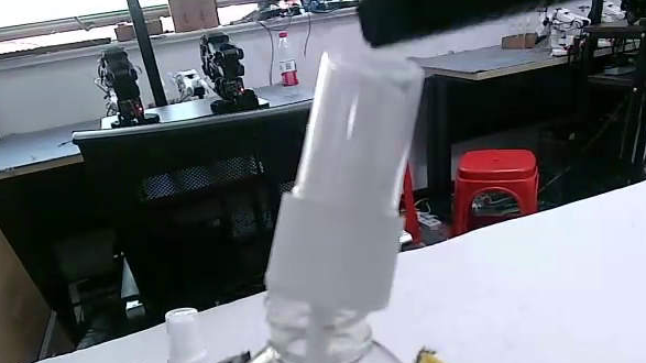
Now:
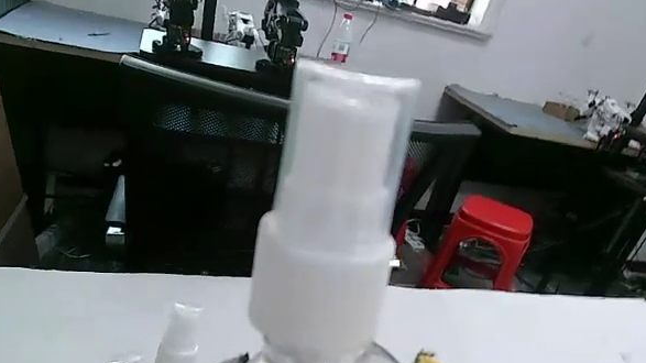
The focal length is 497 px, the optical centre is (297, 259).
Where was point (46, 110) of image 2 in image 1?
[45, 227]
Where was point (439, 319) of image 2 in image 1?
[460, 265]
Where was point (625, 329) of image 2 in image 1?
out of view
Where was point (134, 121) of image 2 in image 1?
[112, 196]
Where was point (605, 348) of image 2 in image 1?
[638, 232]
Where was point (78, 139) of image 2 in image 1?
[83, 242]
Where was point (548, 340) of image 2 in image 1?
[577, 246]
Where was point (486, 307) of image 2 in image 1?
[503, 238]
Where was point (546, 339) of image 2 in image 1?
[574, 245]
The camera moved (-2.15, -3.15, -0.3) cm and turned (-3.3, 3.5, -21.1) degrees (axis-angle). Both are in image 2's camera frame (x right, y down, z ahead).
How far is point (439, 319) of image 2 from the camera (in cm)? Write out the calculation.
Same point in image 1: (460, 265)
Lens distortion: small
Without the rotation = (460, 265) rotated by (3.3, -3.5, 21.1) degrees = (420, 289)
Shift in y = 289 - 319 = -30 px
Pixels from centre = 289 - 259 = 30 px
Depth = (focal length × move down - pixels from centre × move ahead) / shift = (497 × (-3.15) - 30 × (-0.3)) / (-30) = (-1565.55 - (-9)) / (-30) = -1556.55 / (-30) = 51.9 cm
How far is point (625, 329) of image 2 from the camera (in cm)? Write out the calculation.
Same point in image 1: out of view, so can't triangulate
Estimated depth ≈ 59.2 cm
